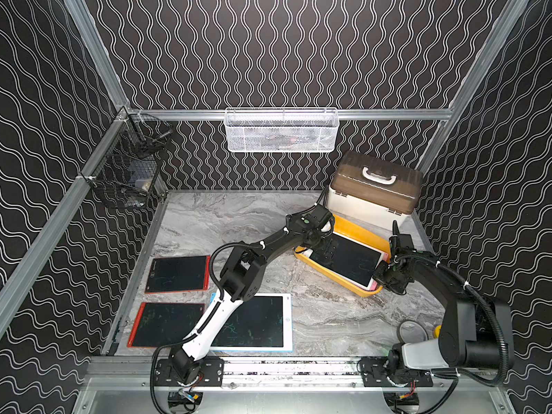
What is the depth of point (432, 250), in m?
1.085
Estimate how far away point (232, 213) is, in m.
1.147
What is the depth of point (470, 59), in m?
0.820
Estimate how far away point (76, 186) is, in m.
0.693
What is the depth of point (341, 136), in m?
1.052
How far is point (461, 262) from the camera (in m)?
0.916
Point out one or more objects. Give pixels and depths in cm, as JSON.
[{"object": "blue white writing tablet", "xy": [264, 322], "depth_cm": 85.5}, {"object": "large red writing tablet", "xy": [156, 324], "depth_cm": 85.2}, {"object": "adhesive tape roll", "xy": [408, 331], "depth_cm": 83.5}, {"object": "brown white storage case", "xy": [375, 191], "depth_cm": 99.2}]
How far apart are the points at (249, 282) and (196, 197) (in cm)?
71.4
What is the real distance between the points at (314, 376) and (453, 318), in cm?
46.5
